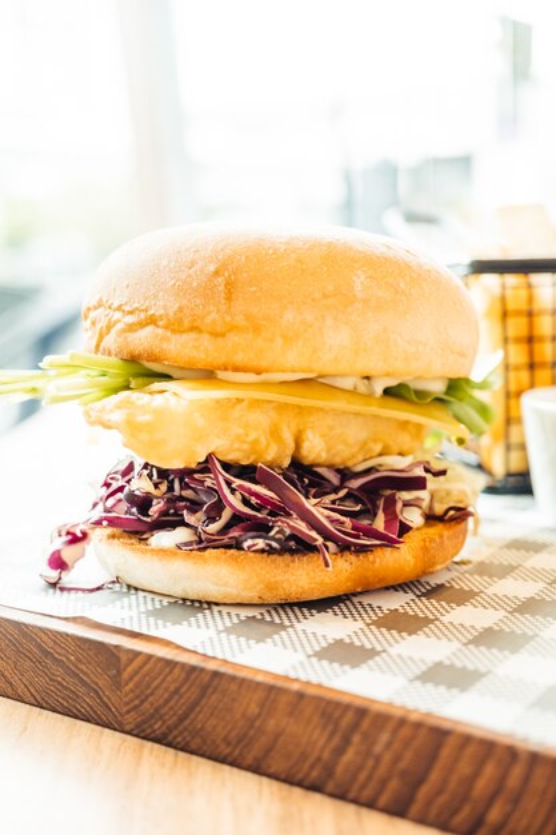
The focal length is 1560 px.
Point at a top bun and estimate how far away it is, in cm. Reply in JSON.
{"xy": [280, 304], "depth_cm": 42.2}
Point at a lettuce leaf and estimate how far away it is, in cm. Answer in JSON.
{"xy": [455, 400], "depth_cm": 47.7}
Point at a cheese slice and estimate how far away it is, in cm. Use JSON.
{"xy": [319, 400], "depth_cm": 43.1}
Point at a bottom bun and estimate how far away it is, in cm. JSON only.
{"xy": [275, 567], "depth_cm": 42.7}
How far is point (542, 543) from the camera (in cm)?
49.7
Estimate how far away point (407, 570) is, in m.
0.446
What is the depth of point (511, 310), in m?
0.546
